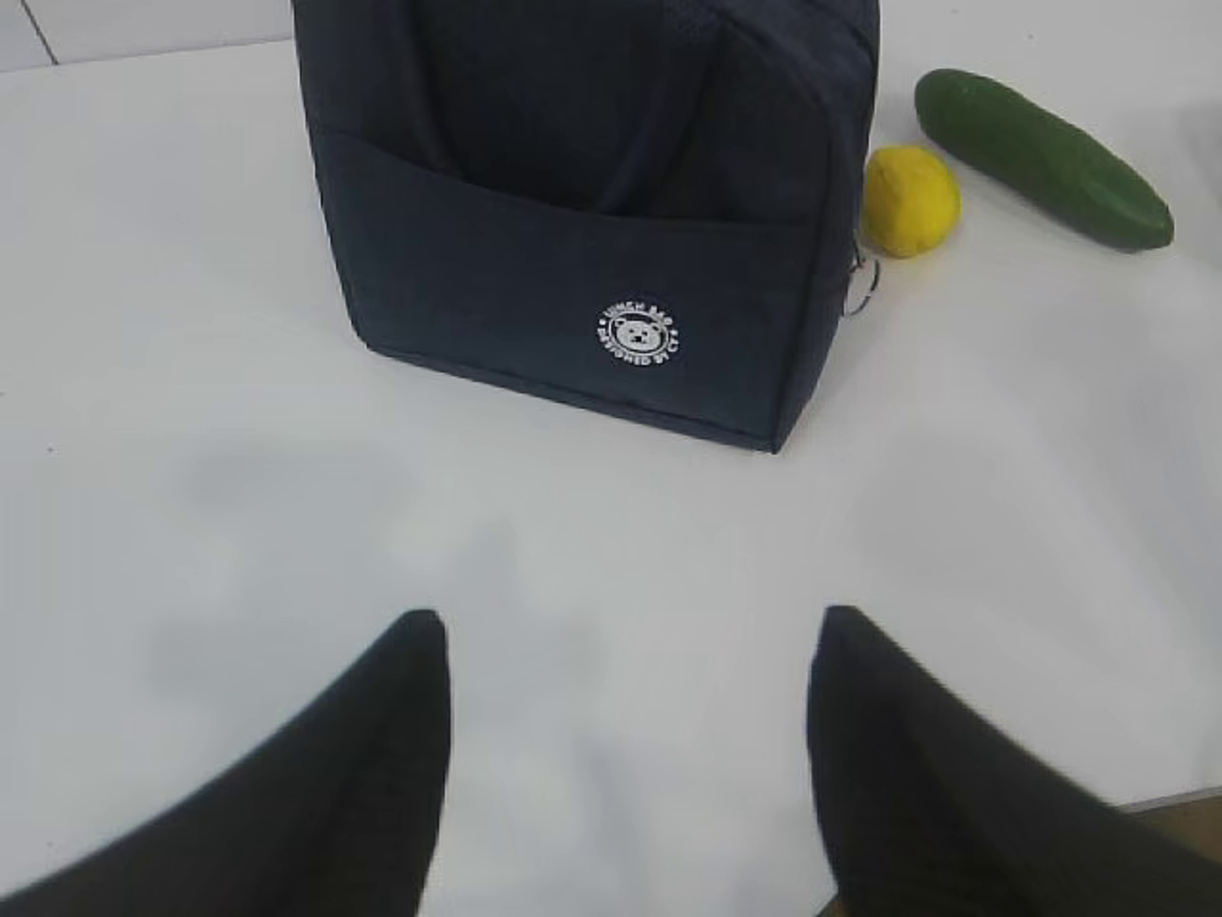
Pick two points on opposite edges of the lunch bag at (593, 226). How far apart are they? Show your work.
True span ≈ 22.6 cm
Edge pixels: (327, 226), (858, 226)
Span in the image = 858 − 327 = 531 px
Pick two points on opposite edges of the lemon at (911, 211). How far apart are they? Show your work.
True span ≈ 6.1 cm
Edge pixels: (911, 146), (911, 258)
Span in the image = 258 − 146 = 112 px
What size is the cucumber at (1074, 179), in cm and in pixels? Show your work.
True span ≈ 16.7 cm
Edge pixels: (919, 83), (1172, 240)
Span in the image = √((1172 − 919)² + (240 − 83)²) = 298 px
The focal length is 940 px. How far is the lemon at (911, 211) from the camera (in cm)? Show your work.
Distance from the camera = focal length × true span / span in the image = 940 × 6.1 / 112 = 51.2 cm
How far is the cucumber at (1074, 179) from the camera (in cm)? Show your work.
Distance from the camera = focal length × true span / span in the image = 940 × 16.7 / 298 = 52.7 cm
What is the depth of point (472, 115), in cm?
34.9
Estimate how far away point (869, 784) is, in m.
0.094
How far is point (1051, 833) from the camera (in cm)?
7.1
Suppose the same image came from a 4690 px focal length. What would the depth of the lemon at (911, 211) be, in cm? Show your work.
Distance from the camera = focal length × true span / span in the image = 4690 × 6.1 / 112 = 255.4 cm
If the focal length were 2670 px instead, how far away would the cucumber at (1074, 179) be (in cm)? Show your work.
Distance from the camera = focal length × true span / span in the image = 2670 × 16.7 / 298 = 149.6 cm
